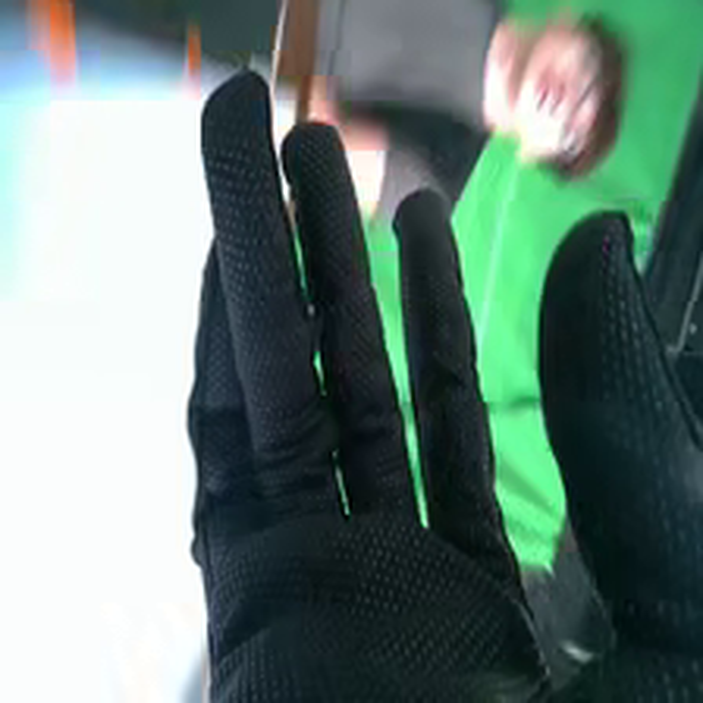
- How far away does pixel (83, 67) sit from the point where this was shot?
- around 14.0 centimeters
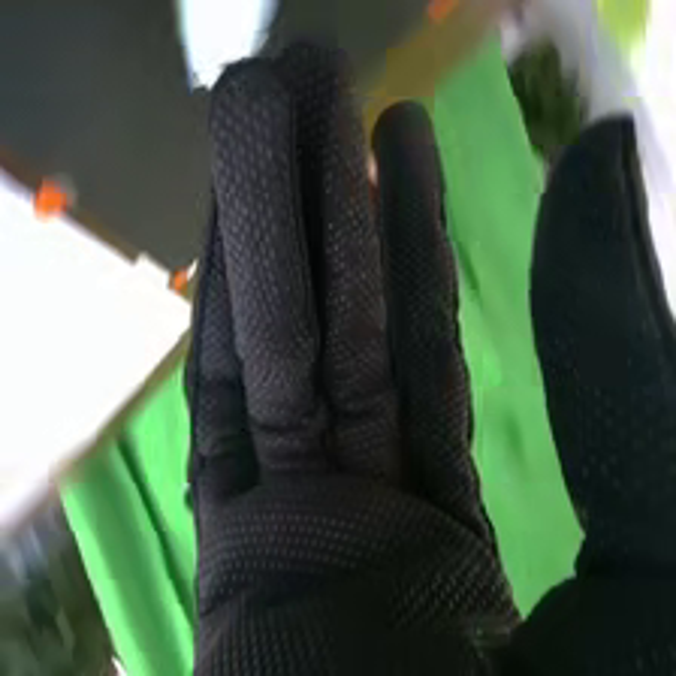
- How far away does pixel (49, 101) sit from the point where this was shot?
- around 14.0 centimeters
